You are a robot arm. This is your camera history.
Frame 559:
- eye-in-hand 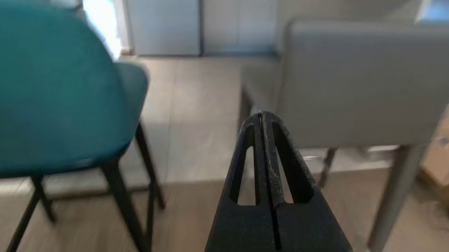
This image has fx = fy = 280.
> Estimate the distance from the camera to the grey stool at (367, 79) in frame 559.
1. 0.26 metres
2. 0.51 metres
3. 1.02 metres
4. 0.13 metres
2
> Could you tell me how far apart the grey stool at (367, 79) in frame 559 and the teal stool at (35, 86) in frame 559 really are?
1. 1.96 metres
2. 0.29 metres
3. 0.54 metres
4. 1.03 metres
3
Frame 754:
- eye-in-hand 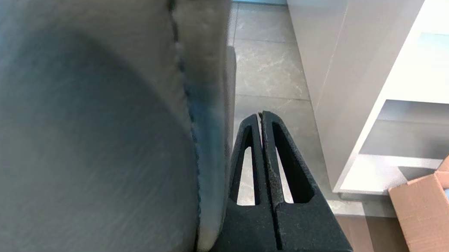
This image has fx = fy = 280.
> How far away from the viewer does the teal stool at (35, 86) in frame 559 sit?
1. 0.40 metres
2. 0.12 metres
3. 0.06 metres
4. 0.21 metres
1
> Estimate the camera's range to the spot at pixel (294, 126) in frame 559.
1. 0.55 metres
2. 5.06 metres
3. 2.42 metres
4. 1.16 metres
1
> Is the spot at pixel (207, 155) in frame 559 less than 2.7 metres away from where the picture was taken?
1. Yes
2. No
1
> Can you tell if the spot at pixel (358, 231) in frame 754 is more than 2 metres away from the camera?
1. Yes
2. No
2
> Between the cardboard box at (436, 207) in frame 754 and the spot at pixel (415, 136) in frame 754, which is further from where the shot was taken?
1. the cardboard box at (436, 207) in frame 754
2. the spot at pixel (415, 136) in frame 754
2
